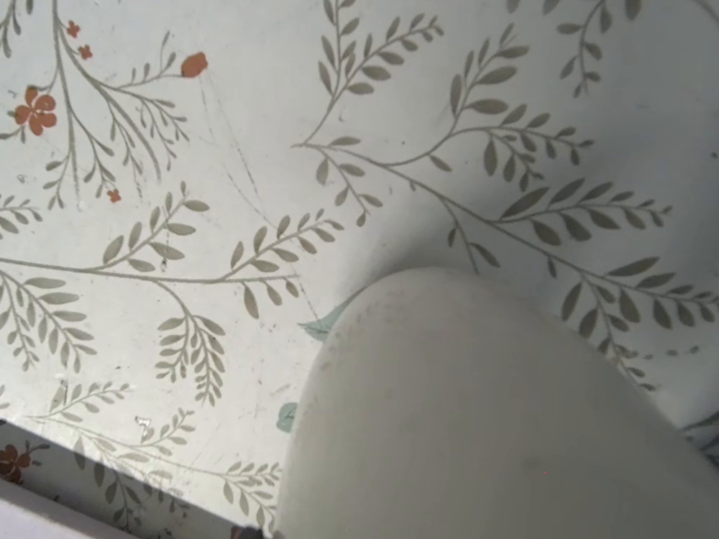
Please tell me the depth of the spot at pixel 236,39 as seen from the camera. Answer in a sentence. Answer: Seen from the camera, the spot at pixel 236,39 lies at a depth of 5.5 in.
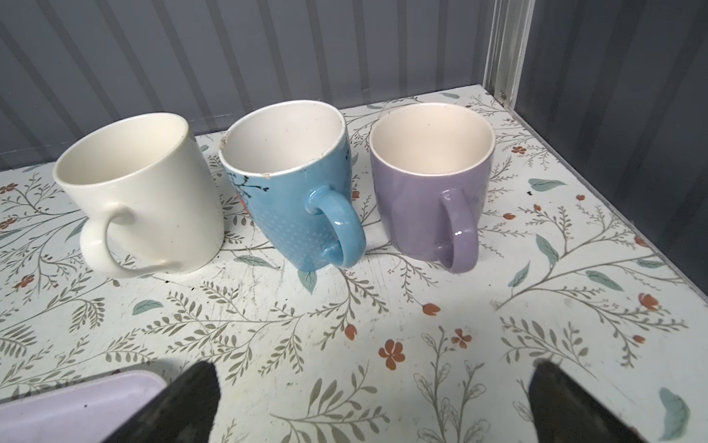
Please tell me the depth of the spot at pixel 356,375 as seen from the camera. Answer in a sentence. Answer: Seen from the camera, the spot at pixel 356,375 lies at a depth of 8.1 in.
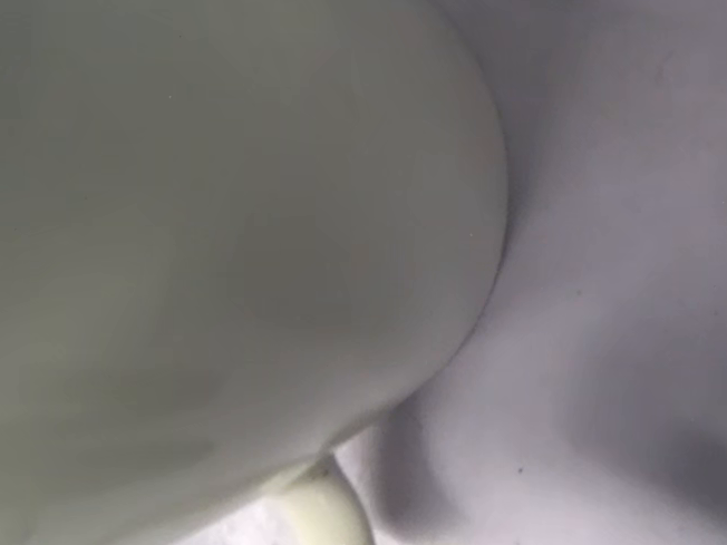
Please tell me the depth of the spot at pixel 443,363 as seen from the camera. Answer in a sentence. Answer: Seen from the camera, the spot at pixel 443,363 lies at a depth of 5.2 in.
